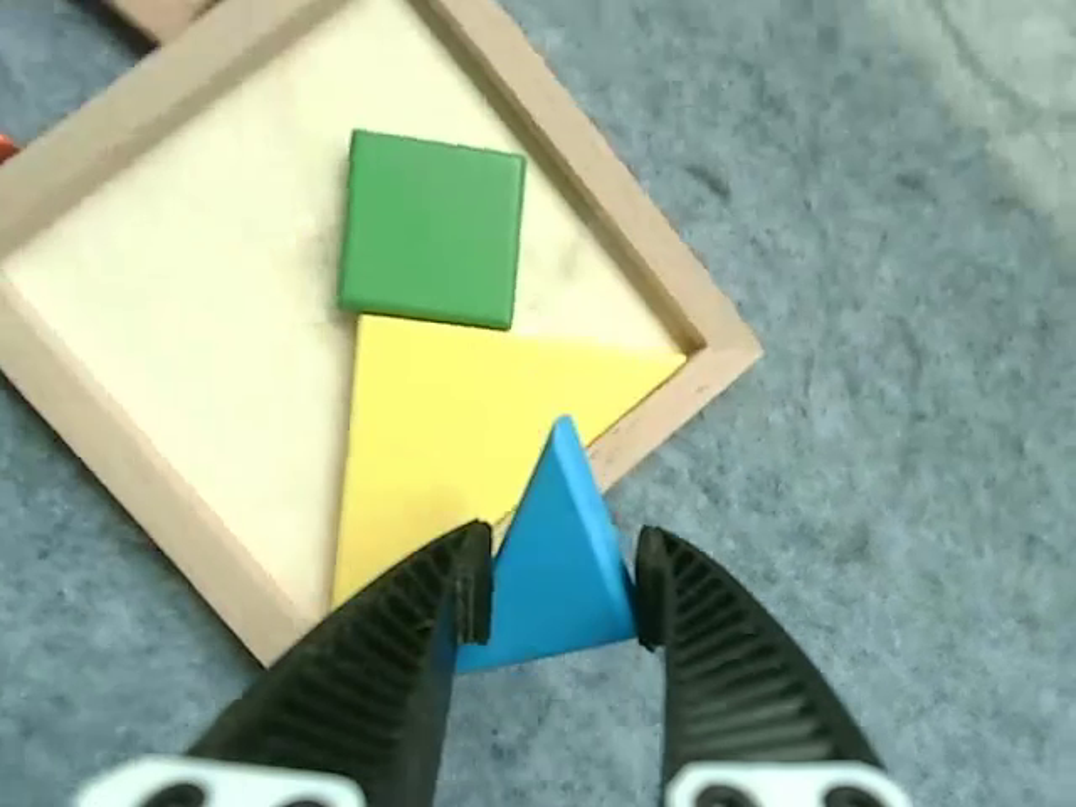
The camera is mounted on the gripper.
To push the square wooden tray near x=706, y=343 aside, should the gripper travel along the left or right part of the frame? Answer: right
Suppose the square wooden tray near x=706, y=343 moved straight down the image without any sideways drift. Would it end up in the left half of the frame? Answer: no
